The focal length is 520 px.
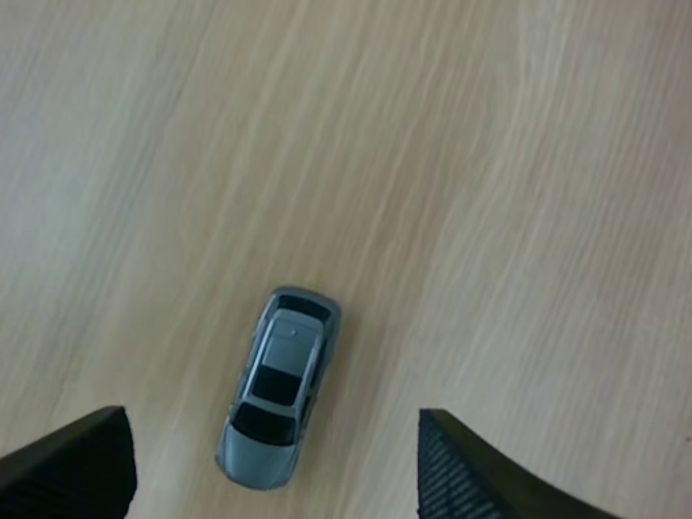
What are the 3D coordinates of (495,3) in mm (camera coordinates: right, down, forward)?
(56, -97, 201)

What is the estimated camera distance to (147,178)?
7.12 inches

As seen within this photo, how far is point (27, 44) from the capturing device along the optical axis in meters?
0.180

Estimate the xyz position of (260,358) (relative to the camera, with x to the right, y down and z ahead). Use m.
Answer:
(-0.027, 0.032, 0.162)

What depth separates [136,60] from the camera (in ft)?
0.603

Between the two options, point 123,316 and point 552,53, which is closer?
point 123,316

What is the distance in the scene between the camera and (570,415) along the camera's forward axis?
0.191m

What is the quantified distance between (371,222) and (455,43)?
2.96 inches

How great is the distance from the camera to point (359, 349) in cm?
18.4

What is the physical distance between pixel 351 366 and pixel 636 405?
4.34 inches

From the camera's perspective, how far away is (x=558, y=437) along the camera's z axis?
19.0 centimetres

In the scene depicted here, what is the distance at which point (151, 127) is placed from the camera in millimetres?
182

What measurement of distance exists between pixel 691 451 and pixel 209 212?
20.2cm

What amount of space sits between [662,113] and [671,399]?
111 millimetres

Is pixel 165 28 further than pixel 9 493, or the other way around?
pixel 165 28

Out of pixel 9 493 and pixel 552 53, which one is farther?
pixel 552 53

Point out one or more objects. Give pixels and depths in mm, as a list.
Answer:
- small grey-blue car [277,382]: 161 mm
- table [503,163]: 196 mm

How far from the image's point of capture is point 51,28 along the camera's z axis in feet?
0.595
